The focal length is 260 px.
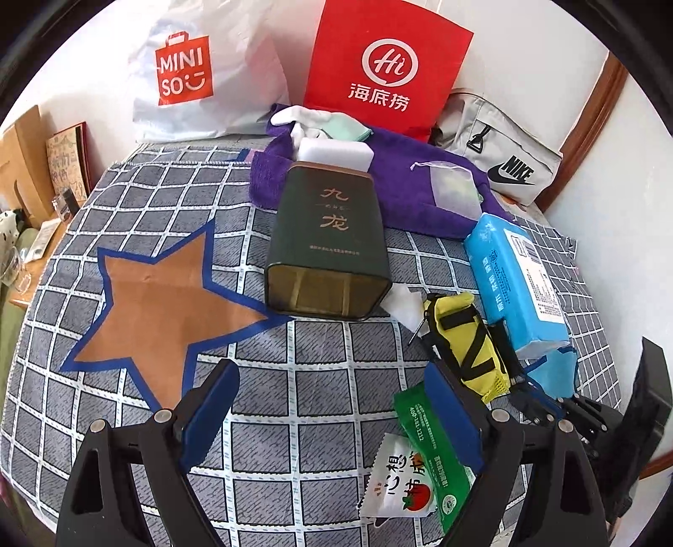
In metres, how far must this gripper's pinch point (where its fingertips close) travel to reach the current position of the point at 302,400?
0.053

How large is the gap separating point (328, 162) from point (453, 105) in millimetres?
330

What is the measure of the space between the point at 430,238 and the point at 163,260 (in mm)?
282

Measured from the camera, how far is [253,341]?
17.8 centimetres

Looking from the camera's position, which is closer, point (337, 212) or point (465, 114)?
point (337, 212)

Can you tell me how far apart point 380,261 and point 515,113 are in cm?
50.3

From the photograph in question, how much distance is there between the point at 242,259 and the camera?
208mm

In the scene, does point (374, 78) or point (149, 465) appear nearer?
point (149, 465)

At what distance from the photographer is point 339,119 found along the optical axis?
0.322 meters

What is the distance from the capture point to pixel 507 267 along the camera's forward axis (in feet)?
0.699

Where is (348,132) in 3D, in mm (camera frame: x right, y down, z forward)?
(24, -238, 332)

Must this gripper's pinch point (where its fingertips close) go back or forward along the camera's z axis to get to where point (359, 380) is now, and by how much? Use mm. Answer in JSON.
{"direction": "forward", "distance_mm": 49}

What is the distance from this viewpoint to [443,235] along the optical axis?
0.282 m

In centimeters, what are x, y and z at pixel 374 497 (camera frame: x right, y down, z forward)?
(2.9, 13.9, 13.3)

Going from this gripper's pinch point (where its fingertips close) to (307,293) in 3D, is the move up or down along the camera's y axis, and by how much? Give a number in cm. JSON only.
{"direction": "up", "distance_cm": 3.4}

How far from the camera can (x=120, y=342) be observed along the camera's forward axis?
147 millimetres

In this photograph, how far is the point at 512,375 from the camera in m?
0.191

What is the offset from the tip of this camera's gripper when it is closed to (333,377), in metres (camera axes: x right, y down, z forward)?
(0.001, 0.026, 0.047)

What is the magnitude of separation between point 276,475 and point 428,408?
0.114 metres

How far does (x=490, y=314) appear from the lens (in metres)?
0.235

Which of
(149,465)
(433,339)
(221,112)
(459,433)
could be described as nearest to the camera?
(149,465)

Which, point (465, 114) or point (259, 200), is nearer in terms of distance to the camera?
point (259, 200)

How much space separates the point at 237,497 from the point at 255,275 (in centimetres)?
16.7

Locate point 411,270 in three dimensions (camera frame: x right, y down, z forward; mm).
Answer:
(79, -22, 250)

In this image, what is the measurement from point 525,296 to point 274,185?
0.260 metres

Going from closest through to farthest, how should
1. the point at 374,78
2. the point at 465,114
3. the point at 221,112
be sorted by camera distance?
the point at 221,112
the point at 374,78
the point at 465,114

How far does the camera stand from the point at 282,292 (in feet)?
0.563
